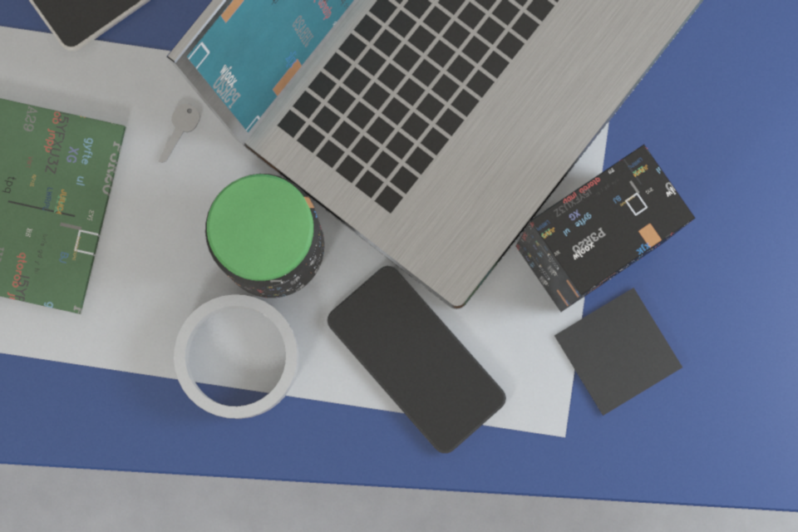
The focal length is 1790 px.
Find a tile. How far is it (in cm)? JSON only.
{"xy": [618, 352], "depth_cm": 136.4}
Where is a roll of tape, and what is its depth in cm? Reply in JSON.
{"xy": [188, 337], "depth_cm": 134.4}
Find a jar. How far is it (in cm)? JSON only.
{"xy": [265, 235], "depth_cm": 124.6}
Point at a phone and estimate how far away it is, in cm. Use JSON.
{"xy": [416, 359], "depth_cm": 135.8}
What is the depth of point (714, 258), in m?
1.375
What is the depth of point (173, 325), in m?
1.369
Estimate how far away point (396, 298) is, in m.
1.363
